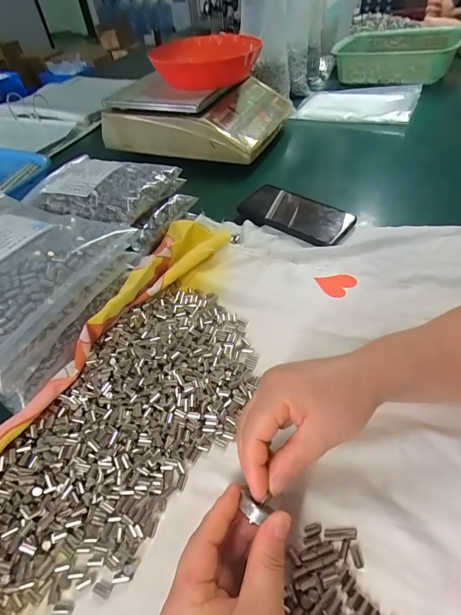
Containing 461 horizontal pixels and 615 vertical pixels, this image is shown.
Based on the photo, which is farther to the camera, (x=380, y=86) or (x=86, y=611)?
(x=380, y=86)

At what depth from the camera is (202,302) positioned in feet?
1.340

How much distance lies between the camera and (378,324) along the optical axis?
36.5 centimetres

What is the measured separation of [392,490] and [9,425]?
0.302 metres

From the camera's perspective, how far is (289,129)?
77.6 centimetres

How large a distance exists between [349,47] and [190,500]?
1052mm

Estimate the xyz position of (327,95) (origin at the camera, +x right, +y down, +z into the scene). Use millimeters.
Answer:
(233, -510, 829)

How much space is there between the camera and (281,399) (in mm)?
224

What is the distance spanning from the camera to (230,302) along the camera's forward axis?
403mm

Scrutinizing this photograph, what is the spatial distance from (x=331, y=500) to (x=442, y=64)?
995 millimetres

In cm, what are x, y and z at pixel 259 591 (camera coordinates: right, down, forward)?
(1.5, 14.8, 18.0)

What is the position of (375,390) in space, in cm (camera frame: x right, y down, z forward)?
(9.7, 5.6, 23.1)

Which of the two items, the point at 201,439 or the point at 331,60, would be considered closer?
the point at 201,439

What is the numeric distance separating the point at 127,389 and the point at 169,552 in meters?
0.129

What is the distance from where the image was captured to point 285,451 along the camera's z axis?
8.83 inches

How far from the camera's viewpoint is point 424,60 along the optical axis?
785 millimetres

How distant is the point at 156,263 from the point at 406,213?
35.9 cm

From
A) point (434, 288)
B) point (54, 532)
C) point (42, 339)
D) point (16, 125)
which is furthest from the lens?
point (16, 125)

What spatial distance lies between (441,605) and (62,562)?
0.818ft

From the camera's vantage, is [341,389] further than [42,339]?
No

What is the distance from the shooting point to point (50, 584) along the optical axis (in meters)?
0.235

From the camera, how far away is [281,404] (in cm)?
22.3

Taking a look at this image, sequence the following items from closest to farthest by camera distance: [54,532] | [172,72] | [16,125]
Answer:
1. [54,532]
2. [172,72]
3. [16,125]
